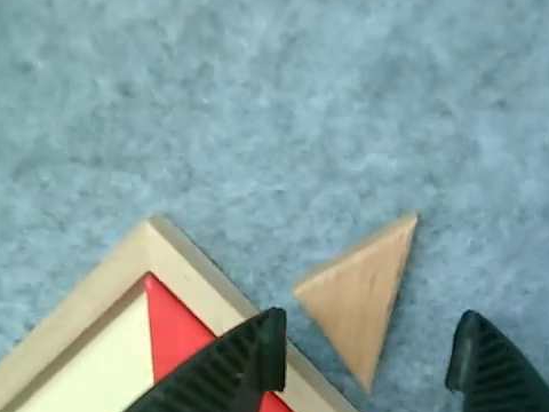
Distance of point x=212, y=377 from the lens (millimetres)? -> 99 millimeters
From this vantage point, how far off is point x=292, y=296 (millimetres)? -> 135 millimeters
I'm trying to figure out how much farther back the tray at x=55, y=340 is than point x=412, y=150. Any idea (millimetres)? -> 27 millimeters
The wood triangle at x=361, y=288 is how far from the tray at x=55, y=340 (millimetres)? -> 85 millimeters
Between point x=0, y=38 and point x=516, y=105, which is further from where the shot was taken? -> point x=0, y=38
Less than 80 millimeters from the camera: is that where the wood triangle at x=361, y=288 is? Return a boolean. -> false
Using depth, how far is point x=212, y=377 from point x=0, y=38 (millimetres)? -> 98 millimeters
